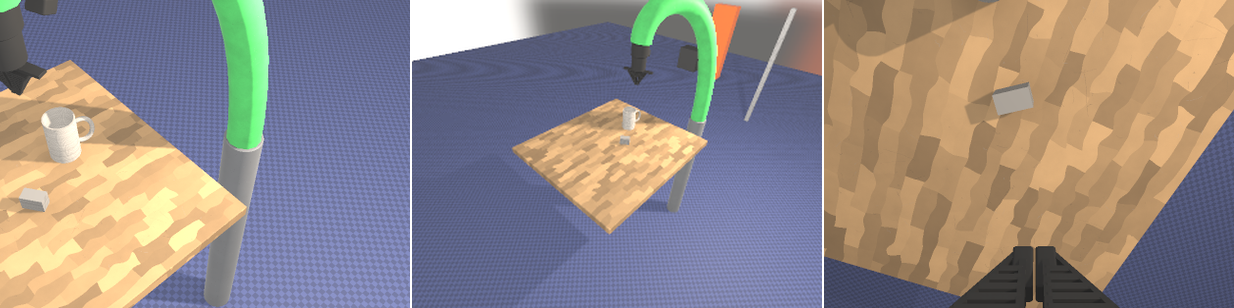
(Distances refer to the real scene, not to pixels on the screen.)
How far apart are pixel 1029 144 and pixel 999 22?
0.164 metres

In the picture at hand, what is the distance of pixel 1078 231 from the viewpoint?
18.98 inches

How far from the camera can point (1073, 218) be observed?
47.2 centimetres

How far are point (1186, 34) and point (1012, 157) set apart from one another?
0.905 ft

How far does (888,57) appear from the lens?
1.251 ft

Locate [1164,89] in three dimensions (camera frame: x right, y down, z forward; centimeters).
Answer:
(18.0, -8.5, 38.3)

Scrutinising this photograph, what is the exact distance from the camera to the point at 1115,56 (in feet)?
1.211

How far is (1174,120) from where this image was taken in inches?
15.73

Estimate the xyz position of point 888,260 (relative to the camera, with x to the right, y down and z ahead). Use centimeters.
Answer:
(-24.6, 18.8, 52.3)

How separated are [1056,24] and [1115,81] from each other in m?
0.106

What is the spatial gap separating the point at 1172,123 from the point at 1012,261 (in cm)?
36.9

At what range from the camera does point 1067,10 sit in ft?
1.150

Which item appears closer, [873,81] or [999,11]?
[999,11]

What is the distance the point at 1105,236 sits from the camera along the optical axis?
48.4cm

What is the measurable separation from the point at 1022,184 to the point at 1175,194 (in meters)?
1.116

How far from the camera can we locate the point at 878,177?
1.489 ft

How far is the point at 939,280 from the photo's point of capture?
0.538 meters

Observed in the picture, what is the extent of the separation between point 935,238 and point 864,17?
0.338 meters

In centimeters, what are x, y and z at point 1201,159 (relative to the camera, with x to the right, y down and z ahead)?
(74.6, 2.4, 124.5)
